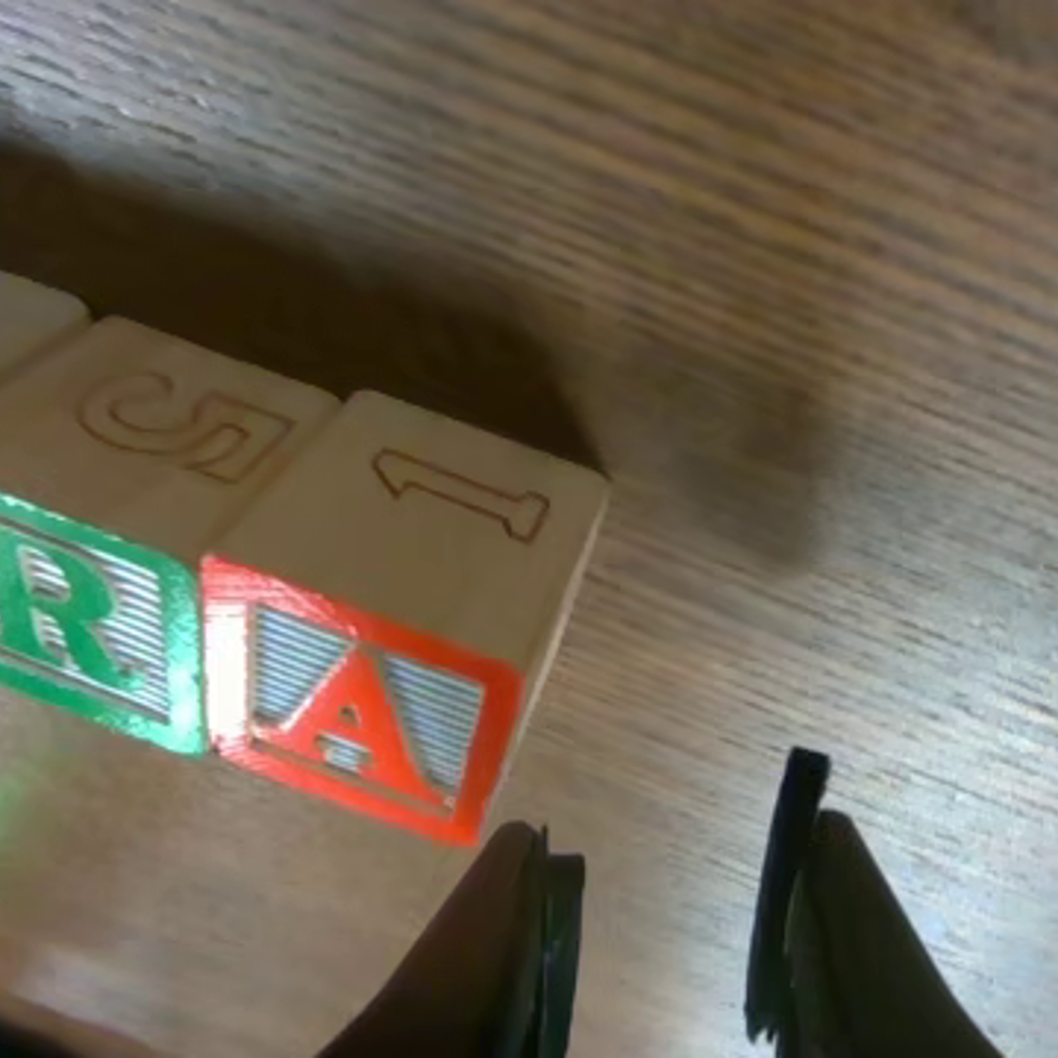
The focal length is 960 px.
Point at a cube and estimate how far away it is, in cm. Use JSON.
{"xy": [395, 571], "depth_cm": 8.6}
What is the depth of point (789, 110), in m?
0.08
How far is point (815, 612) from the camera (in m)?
0.11
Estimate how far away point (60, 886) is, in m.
0.20
